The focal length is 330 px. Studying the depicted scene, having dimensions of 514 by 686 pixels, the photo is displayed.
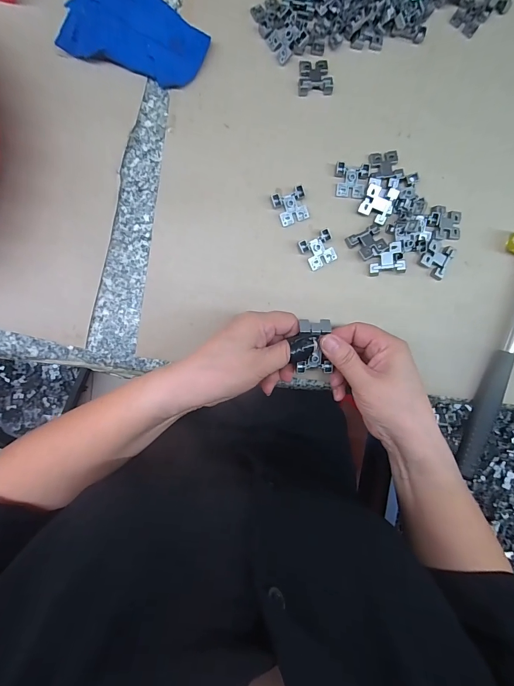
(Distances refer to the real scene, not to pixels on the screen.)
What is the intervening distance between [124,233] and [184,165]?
86 mm

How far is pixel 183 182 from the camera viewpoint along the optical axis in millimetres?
310

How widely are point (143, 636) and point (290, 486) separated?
131 mm

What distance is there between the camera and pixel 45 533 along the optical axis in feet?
0.609

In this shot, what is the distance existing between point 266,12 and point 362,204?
20.1cm

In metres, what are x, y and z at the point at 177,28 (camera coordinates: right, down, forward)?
(-0.073, -0.289, 0.301)

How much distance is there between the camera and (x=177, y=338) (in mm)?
313

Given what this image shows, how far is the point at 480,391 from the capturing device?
1.080ft

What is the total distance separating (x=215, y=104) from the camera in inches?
12.22

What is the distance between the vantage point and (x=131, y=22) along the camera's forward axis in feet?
0.961

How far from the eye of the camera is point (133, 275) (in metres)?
0.311

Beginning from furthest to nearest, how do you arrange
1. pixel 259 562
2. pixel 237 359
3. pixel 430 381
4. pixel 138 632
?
pixel 430 381, pixel 237 359, pixel 259 562, pixel 138 632

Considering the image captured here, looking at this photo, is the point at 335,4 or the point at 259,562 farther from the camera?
the point at 335,4

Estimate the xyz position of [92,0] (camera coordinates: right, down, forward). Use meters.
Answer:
(-0.143, -0.297, 0.284)

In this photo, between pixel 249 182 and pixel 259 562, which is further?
pixel 249 182

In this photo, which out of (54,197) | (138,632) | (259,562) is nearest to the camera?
(138,632)

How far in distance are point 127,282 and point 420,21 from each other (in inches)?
14.98

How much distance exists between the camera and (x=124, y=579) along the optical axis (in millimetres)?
154

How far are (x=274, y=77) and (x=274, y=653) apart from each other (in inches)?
16.60

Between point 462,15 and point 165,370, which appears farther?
point 462,15

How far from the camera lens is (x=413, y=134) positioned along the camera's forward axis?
1.072ft

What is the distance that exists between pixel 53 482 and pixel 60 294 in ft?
0.546

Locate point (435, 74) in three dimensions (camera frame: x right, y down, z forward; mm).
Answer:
(183, -274, 335)
